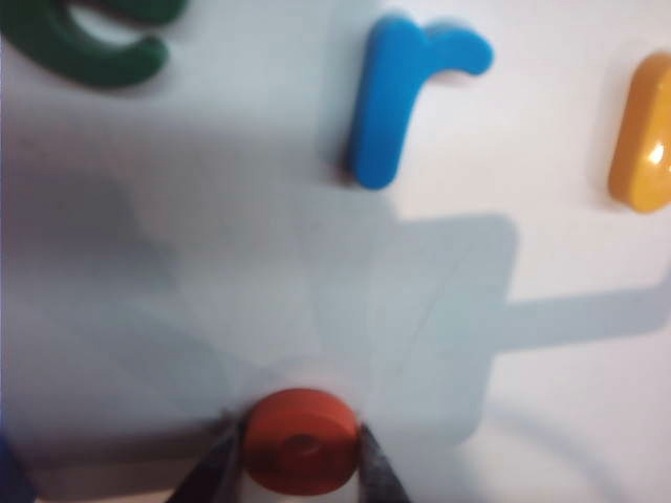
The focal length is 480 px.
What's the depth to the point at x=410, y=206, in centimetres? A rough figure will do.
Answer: From the viewpoint of this photo, the point at x=410, y=206 is 8 cm away.
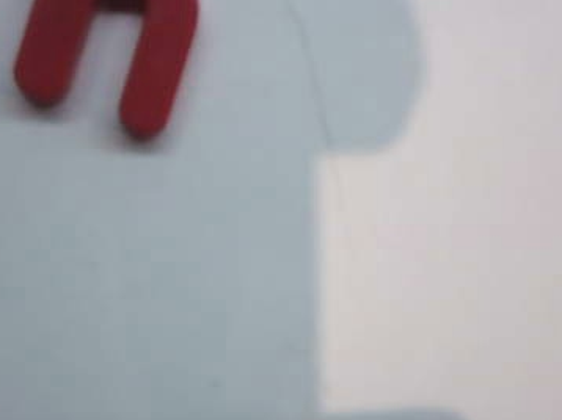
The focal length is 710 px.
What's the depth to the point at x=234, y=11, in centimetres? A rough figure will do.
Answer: From the viewpoint of this photo, the point at x=234, y=11 is 10 cm away.
